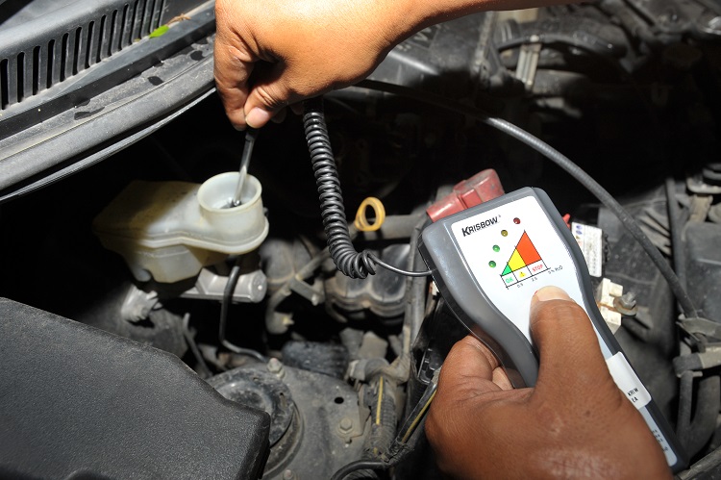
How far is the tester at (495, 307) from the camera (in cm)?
24.8
